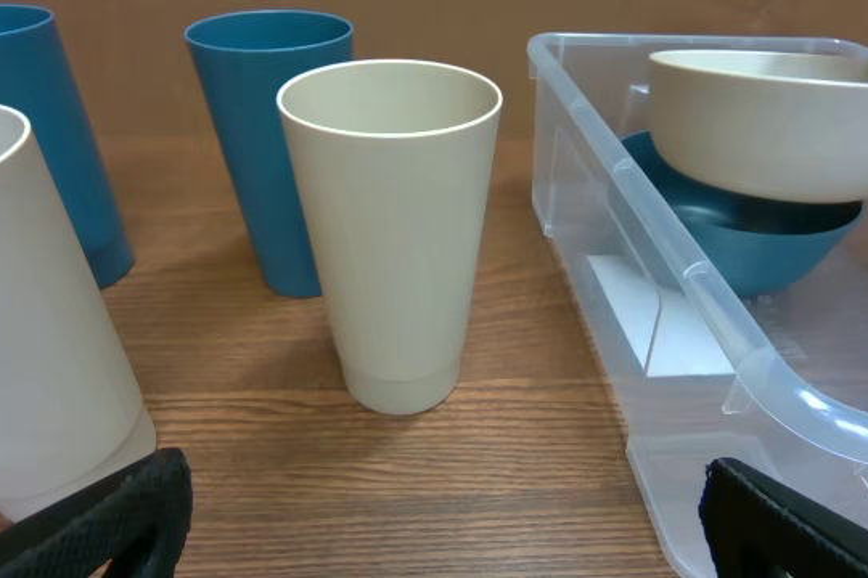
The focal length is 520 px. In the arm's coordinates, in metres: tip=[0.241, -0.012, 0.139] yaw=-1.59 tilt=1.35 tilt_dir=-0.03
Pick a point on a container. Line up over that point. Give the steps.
Container: pixel (799, 379)
Spot straight below the gripper: below the picture
Offset right in the picture ≈ 0.099 m
Offset up in the picture ≈ 0.044 m
Picture right, in the arm's axes = (cos(yaw), sin(yaw)) = (cos(-1.59), sin(-1.59)) = (-0.019, -1.000)
Picture up, in the arm's axes = (-sin(yaw), cos(yaw)) = (1.000, -0.019)
Move = offset right · picture right + offset up · picture up = 0.099 · (-0.019, -1.000) + 0.044 · (1.000, -0.019) = (0.042, -0.100) m
Target = tip + move = (0.241, -0.012) + (0.042, -0.100) = (0.283, -0.112) m
Distance to move = √(0.042² + (-0.100)²) = 0.108 m
Lined up already (within 0.02 m)? 0.108 ≥ 0.02, so no
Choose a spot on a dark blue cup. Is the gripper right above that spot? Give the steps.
Dark blue cup: pixel (272, 56)
Spot straight below the gripper: below the picture
Offset right in the picture ≈ -0.087 m
Offset up in the picture ≈ 0.216 m
Picture right, in the arm's axes = (cos(yaw), sin(yaw)) = (cos(-1.59), sin(-1.59)) = (-0.019, -1.000)
Picture up, in the arm's axes = (-sin(yaw), cos(yaw)) = (1.000, -0.019)
Move = offset right · picture right + offset up · picture up = -0.087 · (-0.019, -1.000) + 0.216 · (1.000, -0.019) = (0.218, 0.083) m
Target = tip + move = (0.241, -0.012) + (0.218, 0.083) = (0.459, 0.071) m
Distance to move = √(0.218² + 0.083²) = 0.233 m
Lined up (within 0.02 m)? 0.233 ≥ 0.02, so no
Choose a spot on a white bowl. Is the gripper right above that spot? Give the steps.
White bowl: pixel (775, 122)
Spot straight below the gripper: below the picture
Offset right in the picture ≈ 0.170 m
Offset up in the picture ≈ 0.212 m
Picture right, in the arm's axes = (cos(yaw), sin(yaw)) = (cos(-1.59), sin(-1.59)) = (-0.019, -1.000)
Picture up, in the arm's axes = (-sin(yaw), cos(yaw)) = (1.000, -0.019)
Move = offset right · picture right + offset up · picture up = 0.170 · (-0.019, -1.000) + 0.212 · (1.000, -0.019) = (0.209, -0.174) m
Target = tip + move = (0.241, -0.012) + (0.209, -0.174) = (0.450, -0.186) m
Distance to move = √(0.209² + (-0.174)²) = 0.272 m
Lined up (within 0.02 m)? 0.272 ≥ 0.02, so no
